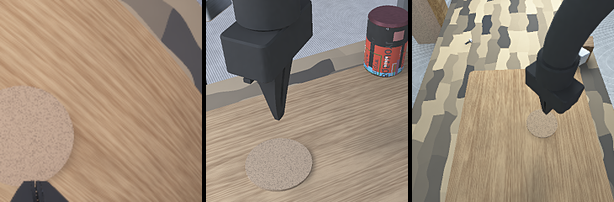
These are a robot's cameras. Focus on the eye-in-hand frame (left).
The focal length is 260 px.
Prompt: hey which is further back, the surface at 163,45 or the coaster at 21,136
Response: Of the surface at 163,45 and the coaster at 21,136, the more remote from the camera is the surface at 163,45.

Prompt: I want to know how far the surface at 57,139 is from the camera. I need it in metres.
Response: From the viewpoint of this photo, the surface at 57,139 is 0.231 metres away.

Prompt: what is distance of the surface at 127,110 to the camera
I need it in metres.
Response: Along the camera's viewing axis, the surface at 127,110 is 0.253 metres out.

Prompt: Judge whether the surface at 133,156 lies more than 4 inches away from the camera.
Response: yes

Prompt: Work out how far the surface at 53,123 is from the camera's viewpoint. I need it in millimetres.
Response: Along the camera's viewing axis, the surface at 53,123 is 227 millimetres out.

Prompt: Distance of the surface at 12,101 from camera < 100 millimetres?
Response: no

